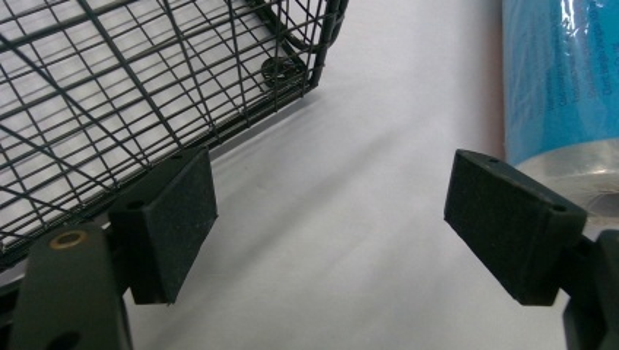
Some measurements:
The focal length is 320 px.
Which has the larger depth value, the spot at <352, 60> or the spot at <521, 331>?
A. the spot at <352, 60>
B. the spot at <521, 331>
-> A
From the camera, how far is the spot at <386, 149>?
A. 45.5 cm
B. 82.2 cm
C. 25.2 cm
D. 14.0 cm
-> D
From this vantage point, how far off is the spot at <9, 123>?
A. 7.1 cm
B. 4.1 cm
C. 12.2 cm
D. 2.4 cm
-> C
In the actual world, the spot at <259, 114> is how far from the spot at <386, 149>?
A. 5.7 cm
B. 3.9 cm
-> A
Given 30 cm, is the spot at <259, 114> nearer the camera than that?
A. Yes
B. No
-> A
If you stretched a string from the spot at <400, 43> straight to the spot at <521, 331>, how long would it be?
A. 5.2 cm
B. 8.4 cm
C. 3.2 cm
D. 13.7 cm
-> D
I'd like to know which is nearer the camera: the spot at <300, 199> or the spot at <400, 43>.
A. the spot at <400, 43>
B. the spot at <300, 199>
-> B
